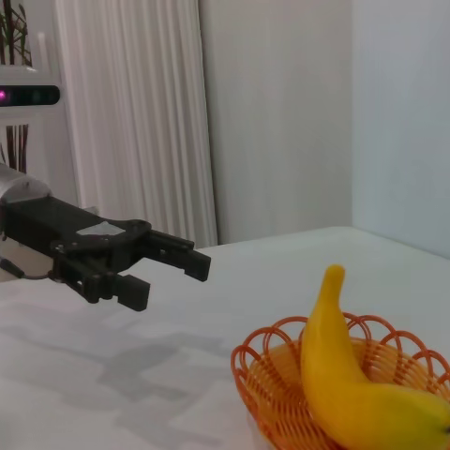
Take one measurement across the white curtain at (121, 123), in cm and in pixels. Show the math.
Real span ~ 40.0 cm
Edges: (71, 128), (206, 117)
Span in the image = sqrt((206 - 71)**2 + (128 - 117)**2) = 135 px
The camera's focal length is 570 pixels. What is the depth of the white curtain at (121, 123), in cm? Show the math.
Depth = focal length * real span / span in the image = 570 * 40.0 / 135 = 168.9 cm
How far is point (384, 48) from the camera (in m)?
0.85
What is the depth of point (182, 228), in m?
1.83
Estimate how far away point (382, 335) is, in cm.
53.5
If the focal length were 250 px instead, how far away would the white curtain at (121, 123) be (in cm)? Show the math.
Depth = focal length * real span / span in the image = 250 * 40.0 / 135 = 74.1 cm
